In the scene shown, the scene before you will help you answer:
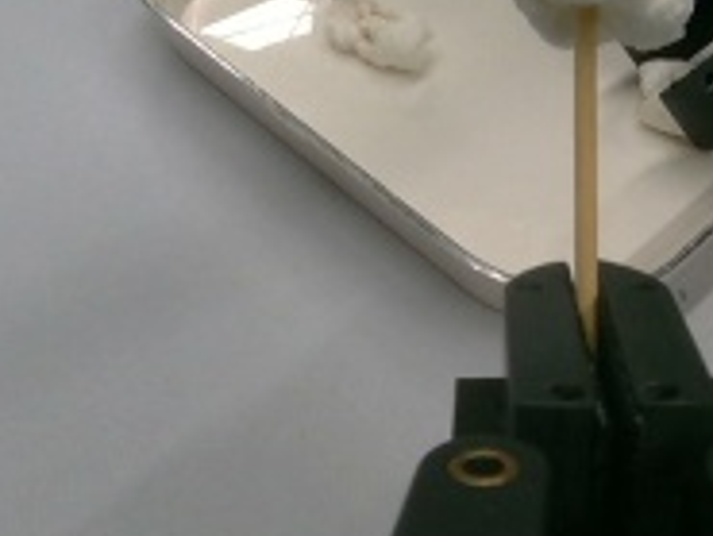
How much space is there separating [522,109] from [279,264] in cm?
7.4

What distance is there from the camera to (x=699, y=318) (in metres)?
0.17

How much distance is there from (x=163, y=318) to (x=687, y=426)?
0.12 metres

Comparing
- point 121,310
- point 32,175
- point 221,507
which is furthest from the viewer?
point 32,175

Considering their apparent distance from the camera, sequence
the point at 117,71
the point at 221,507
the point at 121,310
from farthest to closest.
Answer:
the point at 117,71
the point at 121,310
the point at 221,507

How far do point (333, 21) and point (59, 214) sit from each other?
7.9 centimetres

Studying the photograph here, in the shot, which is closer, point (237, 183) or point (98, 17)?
point (237, 183)

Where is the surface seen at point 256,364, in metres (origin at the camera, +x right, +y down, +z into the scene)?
(-0.018, 0.018, 0.159)

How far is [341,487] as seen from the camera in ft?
0.47

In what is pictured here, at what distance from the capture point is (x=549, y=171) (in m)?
0.19

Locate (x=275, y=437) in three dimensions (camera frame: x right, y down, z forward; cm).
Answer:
(-1.3, 3.0, 14.9)

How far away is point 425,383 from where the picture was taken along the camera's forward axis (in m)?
0.16

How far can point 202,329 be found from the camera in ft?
0.54

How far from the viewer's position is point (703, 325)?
0.17 meters

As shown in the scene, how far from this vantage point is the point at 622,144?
0.20 metres

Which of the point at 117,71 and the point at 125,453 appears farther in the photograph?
the point at 117,71

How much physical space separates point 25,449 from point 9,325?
0.03m

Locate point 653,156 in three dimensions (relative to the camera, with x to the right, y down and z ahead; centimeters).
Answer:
(7.2, -2.7, 19.5)

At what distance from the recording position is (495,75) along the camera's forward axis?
0.21m

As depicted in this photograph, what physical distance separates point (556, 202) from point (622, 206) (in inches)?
0.61

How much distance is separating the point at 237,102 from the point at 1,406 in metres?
0.08

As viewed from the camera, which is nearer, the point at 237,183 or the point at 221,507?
the point at 221,507

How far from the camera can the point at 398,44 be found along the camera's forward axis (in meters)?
0.20
